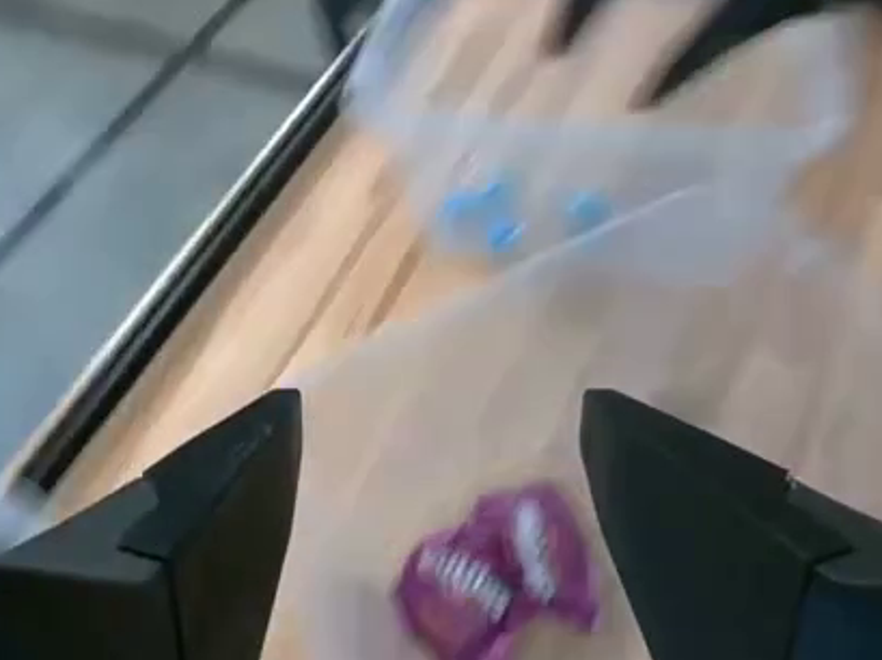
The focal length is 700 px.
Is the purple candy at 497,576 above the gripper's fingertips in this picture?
No.
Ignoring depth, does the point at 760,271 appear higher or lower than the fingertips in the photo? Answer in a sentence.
The point at 760,271 is higher in the photo.
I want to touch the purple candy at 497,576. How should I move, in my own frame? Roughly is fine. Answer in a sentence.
Using the gripper's own axes, the move from the fingertips to the purple candy at 497,576 is 5 cm right, 21 cm down and 20 cm forward.
